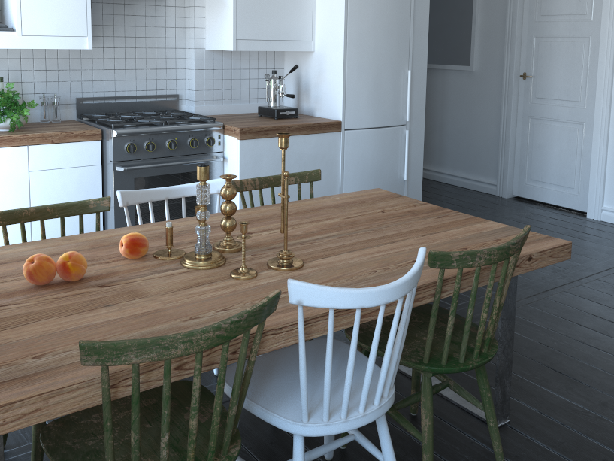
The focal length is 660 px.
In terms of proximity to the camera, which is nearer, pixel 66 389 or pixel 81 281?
pixel 66 389

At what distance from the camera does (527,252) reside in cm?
223

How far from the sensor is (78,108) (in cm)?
413

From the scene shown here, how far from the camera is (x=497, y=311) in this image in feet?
7.05

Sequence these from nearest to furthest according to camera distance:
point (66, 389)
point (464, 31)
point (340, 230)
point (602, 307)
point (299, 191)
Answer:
point (66, 389)
point (340, 230)
point (299, 191)
point (602, 307)
point (464, 31)

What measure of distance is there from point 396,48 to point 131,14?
180 cm

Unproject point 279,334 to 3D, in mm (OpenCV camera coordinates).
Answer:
(-67, 247, 1658)

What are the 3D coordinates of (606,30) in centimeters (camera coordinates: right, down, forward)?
(236, -156, 502)

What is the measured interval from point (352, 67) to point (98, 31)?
5.44ft

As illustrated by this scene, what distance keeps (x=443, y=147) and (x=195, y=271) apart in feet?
16.5

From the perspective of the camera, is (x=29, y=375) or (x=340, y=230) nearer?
(x=29, y=375)

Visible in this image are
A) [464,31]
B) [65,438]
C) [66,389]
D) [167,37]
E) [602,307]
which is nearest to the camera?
[66,389]

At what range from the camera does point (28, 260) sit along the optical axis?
1867 millimetres

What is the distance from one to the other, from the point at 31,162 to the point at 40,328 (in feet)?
7.29

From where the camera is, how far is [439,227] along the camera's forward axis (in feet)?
8.26

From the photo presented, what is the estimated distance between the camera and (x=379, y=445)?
2.46 metres

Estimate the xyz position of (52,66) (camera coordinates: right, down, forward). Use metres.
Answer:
(-1.57, -1.00, 3.99)

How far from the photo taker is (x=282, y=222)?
206cm

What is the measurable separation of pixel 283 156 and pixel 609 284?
2794 millimetres

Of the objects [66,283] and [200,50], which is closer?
[66,283]

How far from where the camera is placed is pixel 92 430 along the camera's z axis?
5.64 feet

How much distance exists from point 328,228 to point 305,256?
0.33 metres

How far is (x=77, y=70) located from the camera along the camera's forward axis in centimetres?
408
